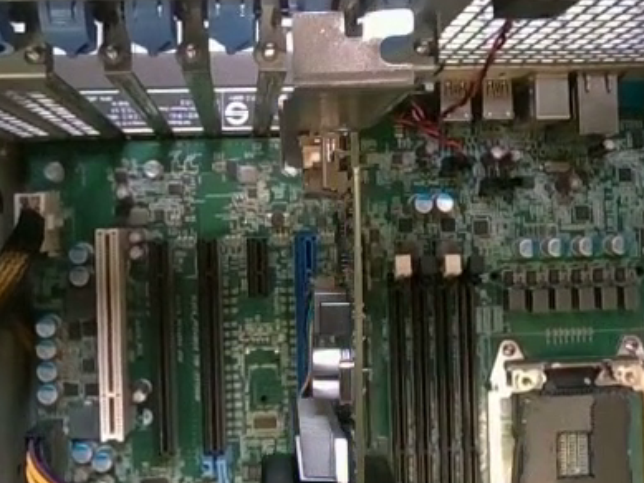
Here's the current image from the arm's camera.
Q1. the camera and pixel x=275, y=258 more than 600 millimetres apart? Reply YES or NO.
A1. NO.

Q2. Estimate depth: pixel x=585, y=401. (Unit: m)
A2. 0.294 metres.

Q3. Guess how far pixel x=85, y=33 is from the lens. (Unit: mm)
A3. 153 millimetres.

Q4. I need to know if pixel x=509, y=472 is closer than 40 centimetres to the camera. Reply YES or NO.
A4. YES.

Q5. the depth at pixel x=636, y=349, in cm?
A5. 29.9 centimetres.

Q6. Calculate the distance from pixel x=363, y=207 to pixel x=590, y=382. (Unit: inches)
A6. 5.0 inches.

